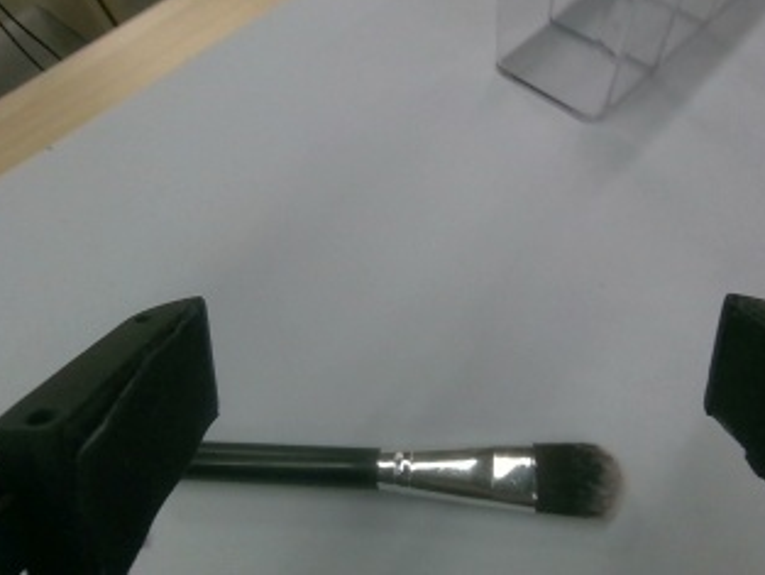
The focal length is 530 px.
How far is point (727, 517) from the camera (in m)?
0.150
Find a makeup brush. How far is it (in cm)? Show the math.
Location: (558, 480)
Edge pixels: (223, 480), (619, 480)
Size in pixels = 619 - 223 = 396 px
Actual size ≈ 12.2 cm
Distance from the camera = focal length * actual size / size in pixels = 530 * 12.2 / 396 = 16.3 cm
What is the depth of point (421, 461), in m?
0.166
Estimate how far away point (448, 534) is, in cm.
15.6
